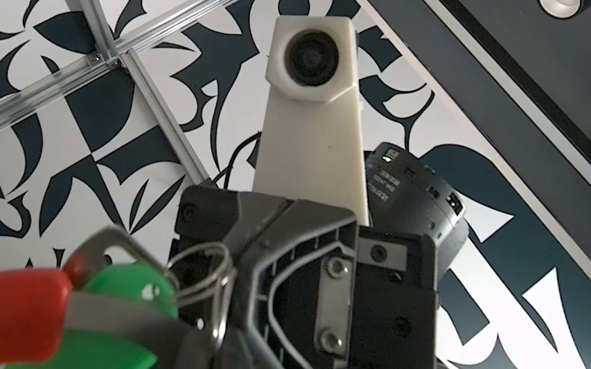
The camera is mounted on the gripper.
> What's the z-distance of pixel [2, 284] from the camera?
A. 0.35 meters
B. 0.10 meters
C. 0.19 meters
B. 0.10 meters
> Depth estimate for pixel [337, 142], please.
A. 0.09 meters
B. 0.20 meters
B. 0.20 meters
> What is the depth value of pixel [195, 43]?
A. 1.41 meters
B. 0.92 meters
B. 0.92 meters
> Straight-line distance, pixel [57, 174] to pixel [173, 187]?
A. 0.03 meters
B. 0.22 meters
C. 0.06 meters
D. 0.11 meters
B. 0.22 meters
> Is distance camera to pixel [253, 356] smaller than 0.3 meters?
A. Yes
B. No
A. Yes
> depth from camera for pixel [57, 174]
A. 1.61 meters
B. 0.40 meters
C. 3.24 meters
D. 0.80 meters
D. 0.80 meters
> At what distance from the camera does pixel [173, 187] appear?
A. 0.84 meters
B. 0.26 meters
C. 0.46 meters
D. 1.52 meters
A. 0.84 meters
